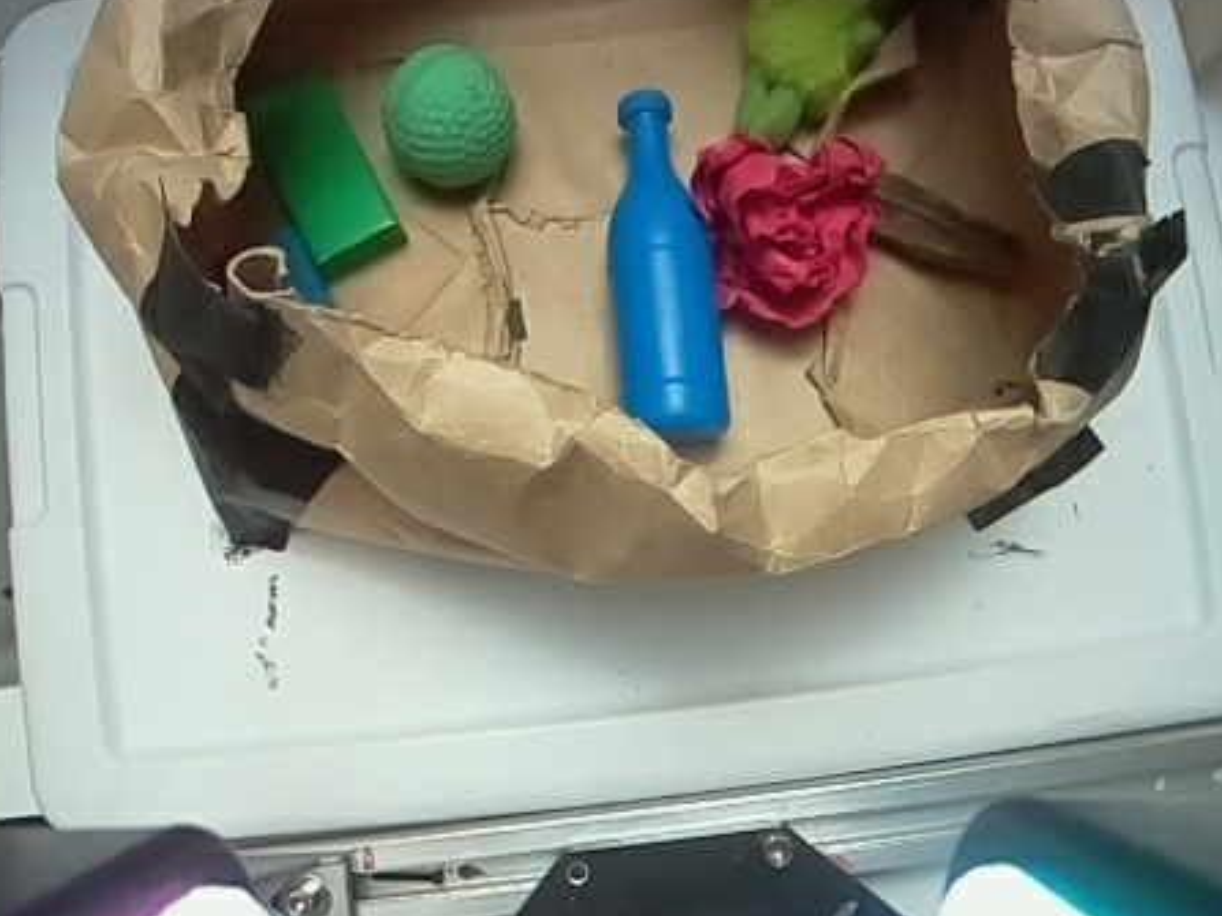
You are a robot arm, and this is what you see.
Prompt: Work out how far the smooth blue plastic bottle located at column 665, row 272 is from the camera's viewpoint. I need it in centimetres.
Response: Looks like 26.7 centimetres.

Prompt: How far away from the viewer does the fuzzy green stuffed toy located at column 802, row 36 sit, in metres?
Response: Looks like 0.270 metres.

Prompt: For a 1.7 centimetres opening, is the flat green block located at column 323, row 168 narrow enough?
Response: No

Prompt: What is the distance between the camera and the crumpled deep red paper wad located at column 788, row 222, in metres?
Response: Roughly 0.257 metres.

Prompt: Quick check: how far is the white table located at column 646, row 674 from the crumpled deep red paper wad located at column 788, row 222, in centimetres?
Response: Looks like 14.0 centimetres.

